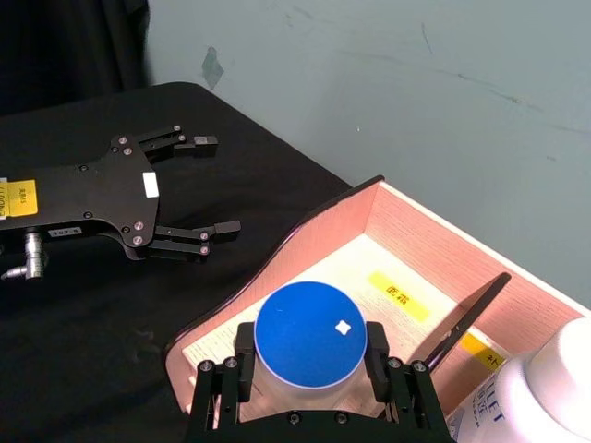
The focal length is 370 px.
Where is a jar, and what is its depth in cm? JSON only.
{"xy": [309, 339], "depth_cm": 15.6}
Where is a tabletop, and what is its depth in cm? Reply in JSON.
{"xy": [84, 305], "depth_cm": 32.6}
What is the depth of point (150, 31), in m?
0.766
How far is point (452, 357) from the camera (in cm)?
21.5
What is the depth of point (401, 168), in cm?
43.8
